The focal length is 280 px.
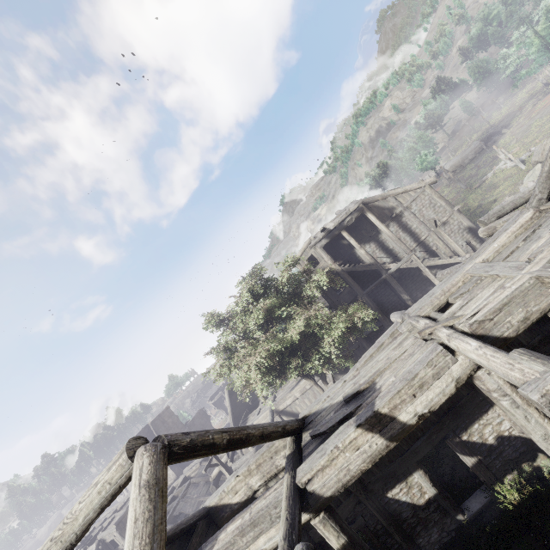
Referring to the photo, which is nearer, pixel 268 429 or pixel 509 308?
pixel 509 308

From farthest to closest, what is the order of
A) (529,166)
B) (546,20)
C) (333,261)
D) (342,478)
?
1. (546,20)
2. (529,166)
3. (333,261)
4. (342,478)

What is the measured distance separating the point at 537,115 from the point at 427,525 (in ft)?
167

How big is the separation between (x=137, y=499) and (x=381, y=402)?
4.65m

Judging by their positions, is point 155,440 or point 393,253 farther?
point 393,253

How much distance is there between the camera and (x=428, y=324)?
6789 mm

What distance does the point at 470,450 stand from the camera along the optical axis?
8203mm

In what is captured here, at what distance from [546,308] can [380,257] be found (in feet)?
52.5

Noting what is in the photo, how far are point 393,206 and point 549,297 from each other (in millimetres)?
18862

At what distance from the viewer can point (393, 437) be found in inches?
225

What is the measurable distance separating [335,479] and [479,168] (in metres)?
50.6

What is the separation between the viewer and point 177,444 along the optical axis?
4.42 m

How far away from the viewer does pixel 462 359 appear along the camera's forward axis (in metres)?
5.64

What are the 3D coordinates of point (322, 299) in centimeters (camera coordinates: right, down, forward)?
(545, 280, 3141)

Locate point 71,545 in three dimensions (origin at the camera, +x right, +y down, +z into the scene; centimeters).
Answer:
(-327, 435, 442)

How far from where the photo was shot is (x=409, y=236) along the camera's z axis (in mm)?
22516

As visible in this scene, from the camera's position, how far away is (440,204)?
22000 millimetres

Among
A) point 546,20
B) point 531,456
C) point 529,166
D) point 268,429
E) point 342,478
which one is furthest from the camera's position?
point 546,20

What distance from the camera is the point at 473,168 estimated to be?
43500 mm

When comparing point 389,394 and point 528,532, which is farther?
point 528,532

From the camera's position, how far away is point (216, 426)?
63.2 meters

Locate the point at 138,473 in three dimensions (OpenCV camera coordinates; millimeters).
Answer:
(-1863, 2710, 3762)

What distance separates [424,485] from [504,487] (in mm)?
2281
